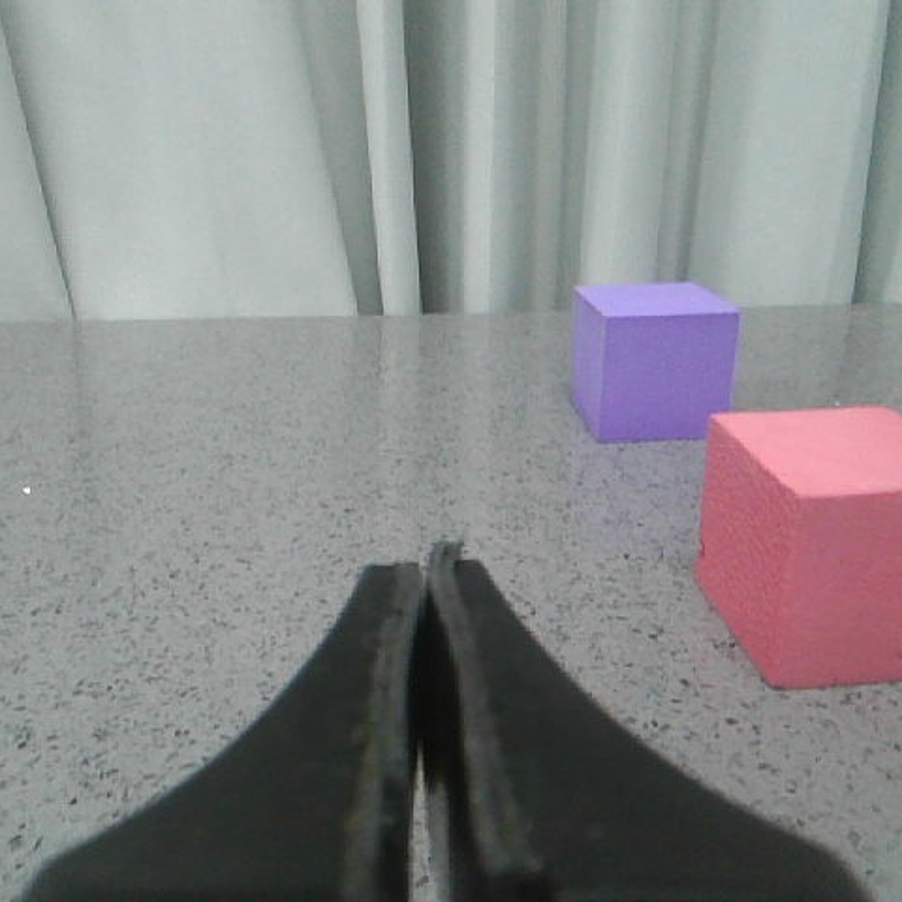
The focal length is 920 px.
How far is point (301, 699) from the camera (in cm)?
8.3
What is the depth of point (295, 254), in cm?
63.5
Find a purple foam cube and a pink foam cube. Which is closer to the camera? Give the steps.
Purple foam cube: pixel (654, 359), depth ≈ 41.2 cm
Pink foam cube: pixel (850, 542), depth ≈ 24.1 cm
Depths: 24.1 < 41.2
Closer to the camera: pink foam cube
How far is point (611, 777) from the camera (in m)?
0.069
